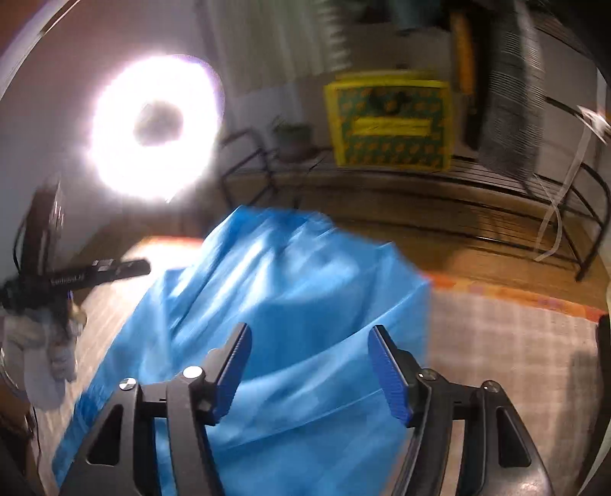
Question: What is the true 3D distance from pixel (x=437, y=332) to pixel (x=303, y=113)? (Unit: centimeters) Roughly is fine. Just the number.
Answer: 78

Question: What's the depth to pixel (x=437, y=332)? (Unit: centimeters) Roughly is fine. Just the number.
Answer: 18

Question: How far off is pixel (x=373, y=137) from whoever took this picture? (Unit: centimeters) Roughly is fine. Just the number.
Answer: 55

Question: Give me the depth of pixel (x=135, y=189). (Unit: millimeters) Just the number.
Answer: 364

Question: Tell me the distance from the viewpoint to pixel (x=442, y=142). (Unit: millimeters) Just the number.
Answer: 485

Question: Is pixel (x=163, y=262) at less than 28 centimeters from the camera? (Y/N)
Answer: N.

